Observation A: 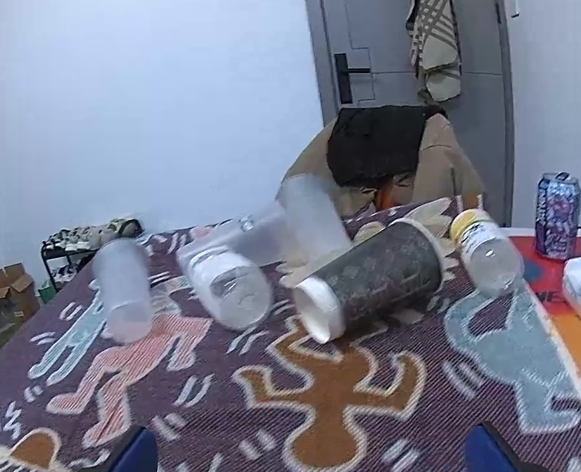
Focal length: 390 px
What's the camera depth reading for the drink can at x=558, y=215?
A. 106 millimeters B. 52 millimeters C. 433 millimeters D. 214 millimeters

C. 433 millimeters

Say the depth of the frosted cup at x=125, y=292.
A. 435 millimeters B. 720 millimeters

A. 435 millimeters

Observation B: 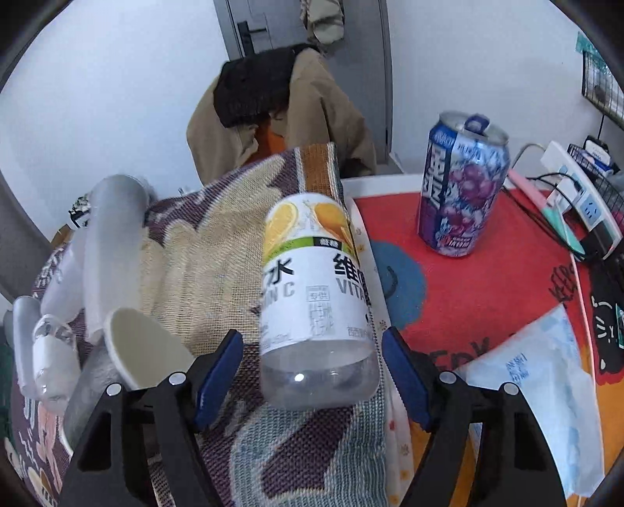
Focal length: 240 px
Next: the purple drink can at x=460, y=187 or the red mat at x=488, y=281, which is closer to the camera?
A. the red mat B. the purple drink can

B. the purple drink can

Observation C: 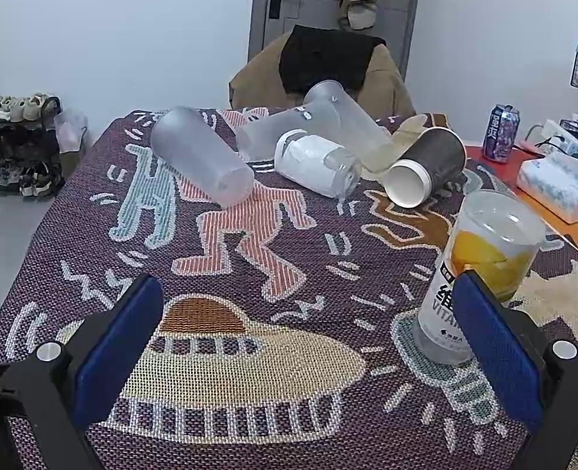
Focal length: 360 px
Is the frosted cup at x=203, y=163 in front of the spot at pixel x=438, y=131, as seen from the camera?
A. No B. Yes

B. Yes

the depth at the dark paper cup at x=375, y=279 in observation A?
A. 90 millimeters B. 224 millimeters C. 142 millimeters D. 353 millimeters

D. 353 millimeters

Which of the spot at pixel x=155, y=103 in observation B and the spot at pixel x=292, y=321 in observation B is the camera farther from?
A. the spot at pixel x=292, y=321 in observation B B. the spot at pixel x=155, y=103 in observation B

B. the spot at pixel x=155, y=103 in observation B

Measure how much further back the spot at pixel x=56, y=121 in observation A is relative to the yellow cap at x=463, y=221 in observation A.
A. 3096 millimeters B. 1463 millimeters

B. 1463 millimeters

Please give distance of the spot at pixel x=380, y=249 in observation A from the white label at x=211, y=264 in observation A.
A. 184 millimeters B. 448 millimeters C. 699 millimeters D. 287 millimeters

A. 184 millimeters

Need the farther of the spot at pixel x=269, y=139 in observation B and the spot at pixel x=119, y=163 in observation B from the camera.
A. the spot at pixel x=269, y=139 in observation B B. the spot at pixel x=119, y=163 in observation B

B. the spot at pixel x=119, y=163 in observation B

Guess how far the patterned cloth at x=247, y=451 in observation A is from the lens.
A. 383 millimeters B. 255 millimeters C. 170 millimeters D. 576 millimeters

B. 255 millimeters

